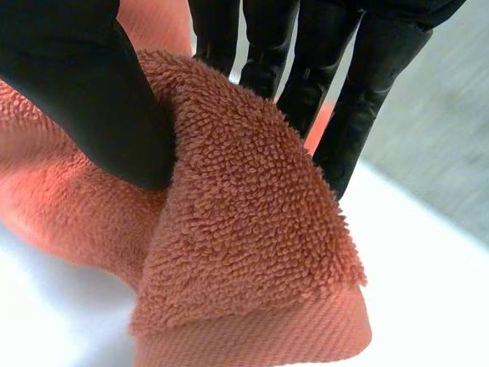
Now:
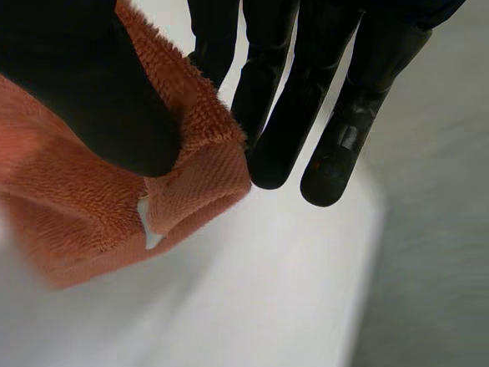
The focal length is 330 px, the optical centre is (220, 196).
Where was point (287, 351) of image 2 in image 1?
out of view
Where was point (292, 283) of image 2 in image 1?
out of view
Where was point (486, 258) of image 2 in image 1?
out of view
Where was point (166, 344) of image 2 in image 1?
out of view
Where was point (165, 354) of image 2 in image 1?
out of view
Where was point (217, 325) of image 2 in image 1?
out of view
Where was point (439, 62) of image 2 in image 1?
out of view
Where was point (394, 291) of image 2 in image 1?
out of view
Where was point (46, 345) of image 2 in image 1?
out of view
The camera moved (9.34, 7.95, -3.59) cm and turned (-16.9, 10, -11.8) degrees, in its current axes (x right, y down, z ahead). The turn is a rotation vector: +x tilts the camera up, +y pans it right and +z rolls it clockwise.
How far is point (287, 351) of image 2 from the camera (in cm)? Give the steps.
Match in image 1: out of view, so can't triangulate
Depth by eye ≈ 31.7 cm
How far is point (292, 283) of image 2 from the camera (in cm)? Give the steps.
Match in image 1: out of view, so can't triangulate
Depth by eye ≈ 35.9 cm
